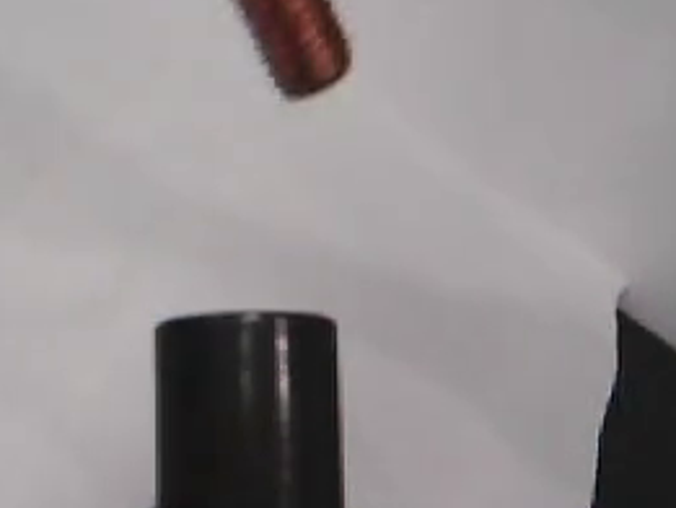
Input: does the black sleeve at (249, 449) exceed 0.09 m in distance from the camera
Output: yes
Input: How far away does point (76, 104) sit from the point where this was shot? Tell me briefly.
Output: Somewhere near 0.580 m.
Input: The black sleeve at (249, 449) from point (361, 123), distance? Tell me briefly.
Output: Close to 0.614 m.
Input: What's the camera depth reading for point (674, 444)? Answer in a sentence.
Output: The depth is 0.670 m.
Input: what depth is point (78, 92) at
Tell me briefly.
Output: Maybe 0.589 m.
Input: When you look at this photo, can you tell me which of the two, point (151, 415) or point (361, 123), is positioned farther away from the camera that took it? Answer in a sentence.
Output: Point (361, 123) is more distant.
